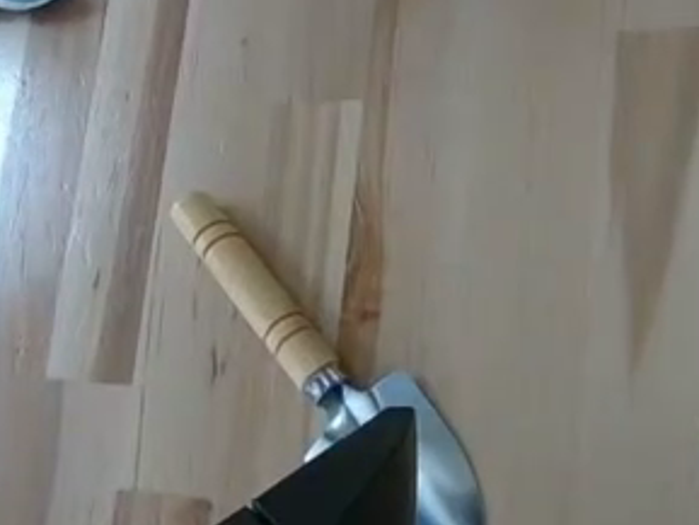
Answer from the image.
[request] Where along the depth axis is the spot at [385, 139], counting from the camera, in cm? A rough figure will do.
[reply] 30
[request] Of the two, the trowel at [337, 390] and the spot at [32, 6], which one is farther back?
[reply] spot at [32, 6]
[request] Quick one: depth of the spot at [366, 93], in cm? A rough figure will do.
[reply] 30
